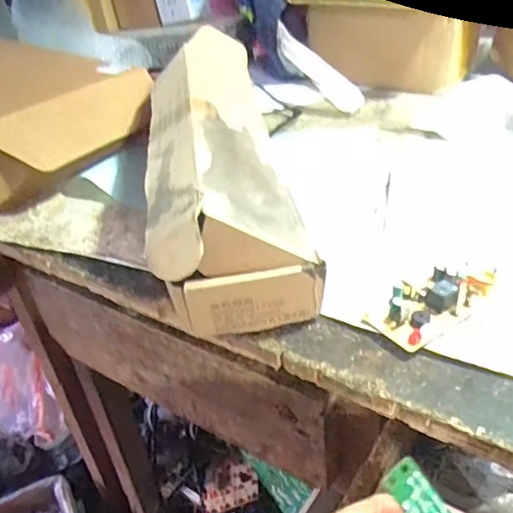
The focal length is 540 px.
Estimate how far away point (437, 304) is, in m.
0.390
